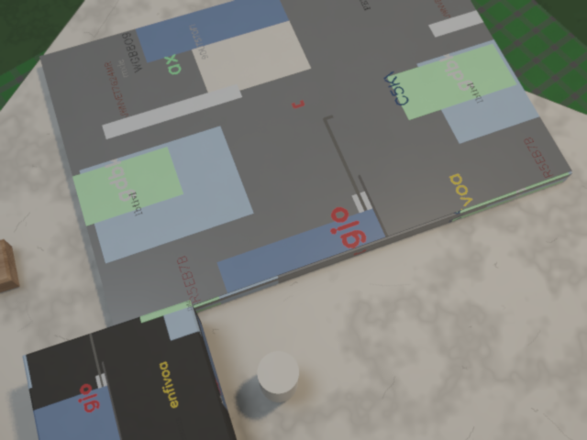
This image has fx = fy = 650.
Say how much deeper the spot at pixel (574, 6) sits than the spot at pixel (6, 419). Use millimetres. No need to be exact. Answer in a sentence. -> The depth gap between the spot at pixel (6, 419) and the farther spot at pixel (574, 6) is 849 mm.
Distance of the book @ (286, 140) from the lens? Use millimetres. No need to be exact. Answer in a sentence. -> In this image, the depth of the book @ (286, 140) is roughly 333 mm.
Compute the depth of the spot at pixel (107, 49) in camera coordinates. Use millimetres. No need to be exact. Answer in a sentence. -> The spot at pixel (107, 49) has a depth from the camera of 354 mm.
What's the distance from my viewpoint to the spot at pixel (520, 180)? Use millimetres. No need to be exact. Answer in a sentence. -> By my estimate, the spot at pixel (520, 180) is 326 mm from the camera.
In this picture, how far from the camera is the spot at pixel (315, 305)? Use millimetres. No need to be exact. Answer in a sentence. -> The photo places the spot at pixel (315, 305) at a depth of 312 mm.
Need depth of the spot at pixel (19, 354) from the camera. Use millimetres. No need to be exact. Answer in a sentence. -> The camera is separated from the spot at pixel (19, 354) by 301 mm.
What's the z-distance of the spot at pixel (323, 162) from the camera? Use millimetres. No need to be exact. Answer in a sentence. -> From where the picture was taken, the spot at pixel (323, 162) is about 329 mm away.
